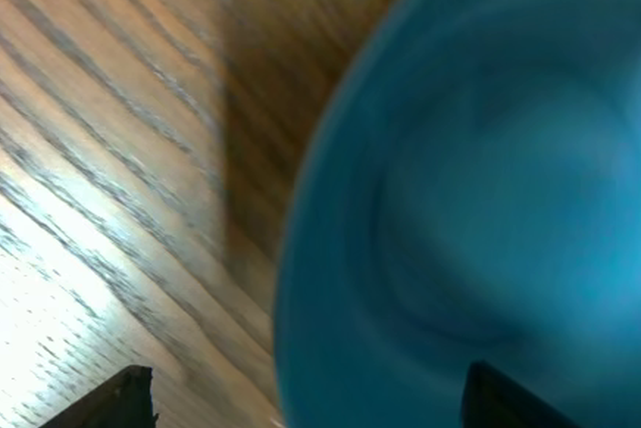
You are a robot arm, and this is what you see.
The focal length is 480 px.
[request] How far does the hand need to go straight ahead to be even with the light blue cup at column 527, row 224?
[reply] The remaining forward travel before the fingers are even with the light blue cup at column 527, row 224 is 6.6 cm.
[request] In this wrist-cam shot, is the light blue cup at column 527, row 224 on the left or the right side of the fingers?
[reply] To line up with the light blue cup at column 527, row 224, the gripper must shift right.
